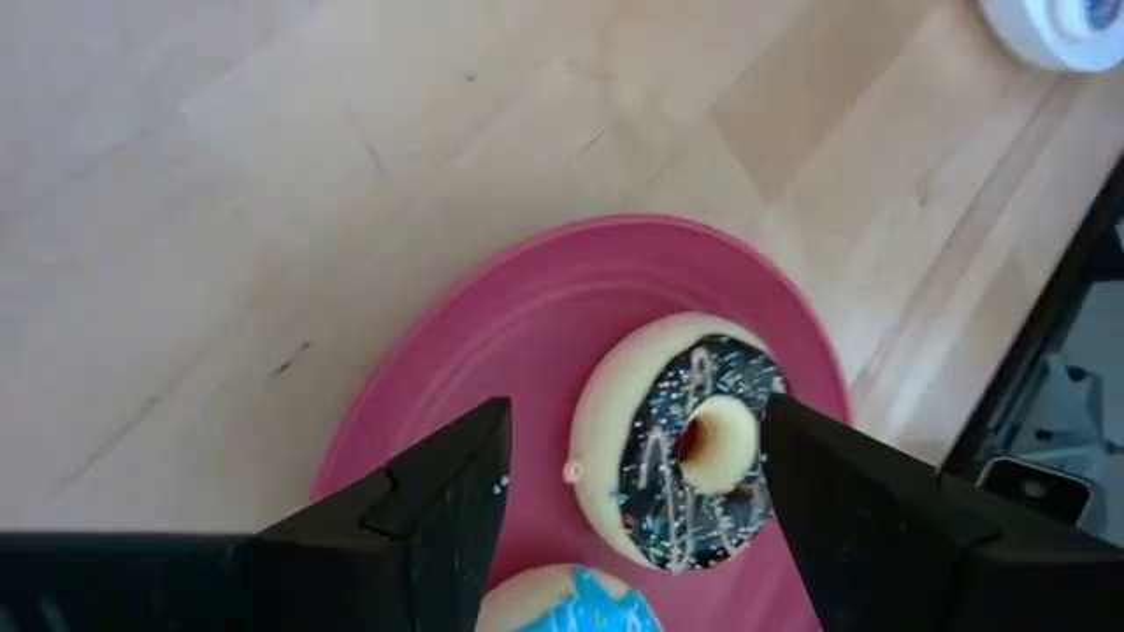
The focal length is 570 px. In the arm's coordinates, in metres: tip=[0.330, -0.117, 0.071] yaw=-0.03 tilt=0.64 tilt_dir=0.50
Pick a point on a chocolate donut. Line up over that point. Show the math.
Chocolate donut: pixel (691, 464)
Where the gripper would land: (478, 380)
Error right in the picture ≈ 0.061 m
Error up in the picture ≈ -0.028 m
Picture right, in the arm's axes = (cos(yaw), sin(yaw)) = (cos(-0.03), sin(-0.03)) = (1.000, -0.030)
Picture up, in the arm's axes = (-sin(yaw), cos(yaw)) = (0.030, 1.000)
Move = error right × picture right + error up × picture up = 0.061 × (1.000, -0.030) + (-0.028) × (0.030, 1.000) = (0.060, -0.030) m
New position = tip + move = (0.330, -0.117) + (0.060, -0.030) = (0.390, -0.147) m
Length of the move = √(0.060² + (-0.030)²) = 0.067 m
Lined up before the move (within 0.02 m)? 0.067 ≥ 0.02, so no
